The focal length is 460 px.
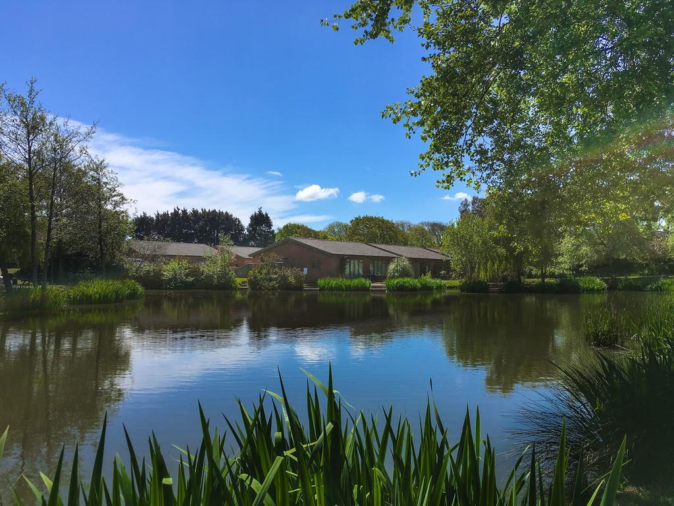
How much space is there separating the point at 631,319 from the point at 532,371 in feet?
12.2

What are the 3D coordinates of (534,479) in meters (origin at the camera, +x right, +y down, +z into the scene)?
(0.92, 1.06, 2.17)

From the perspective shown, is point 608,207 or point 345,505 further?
point 608,207

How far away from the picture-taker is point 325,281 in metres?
41.1

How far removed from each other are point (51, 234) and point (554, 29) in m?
26.9

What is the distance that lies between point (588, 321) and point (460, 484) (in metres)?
13.1

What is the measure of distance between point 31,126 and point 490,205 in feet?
70.2

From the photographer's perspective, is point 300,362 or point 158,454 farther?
point 300,362

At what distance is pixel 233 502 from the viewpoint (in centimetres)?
218

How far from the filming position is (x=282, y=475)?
2.38 metres

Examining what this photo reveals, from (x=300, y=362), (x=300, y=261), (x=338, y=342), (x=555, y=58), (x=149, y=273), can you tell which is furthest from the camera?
(x=300, y=261)

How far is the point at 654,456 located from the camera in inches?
176

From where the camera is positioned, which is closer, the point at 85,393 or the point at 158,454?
the point at 158,454

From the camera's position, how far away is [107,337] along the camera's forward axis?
14469 mm

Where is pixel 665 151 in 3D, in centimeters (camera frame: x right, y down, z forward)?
(740, -228, 1048)

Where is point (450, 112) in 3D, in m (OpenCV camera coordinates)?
(2.64, -3.25, 10.79)

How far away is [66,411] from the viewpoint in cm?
740

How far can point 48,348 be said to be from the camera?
12.5 metres

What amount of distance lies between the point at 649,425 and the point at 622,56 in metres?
6.58

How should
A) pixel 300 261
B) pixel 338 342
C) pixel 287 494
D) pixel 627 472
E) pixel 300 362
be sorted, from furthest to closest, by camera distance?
1. pixel 300 261
2. pixel 338 342
3. pixel 300 362
4. pixel 627 472
5. pixel 287 494

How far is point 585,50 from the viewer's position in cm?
766

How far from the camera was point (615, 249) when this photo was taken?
1608 inches

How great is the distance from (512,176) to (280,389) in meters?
7.08
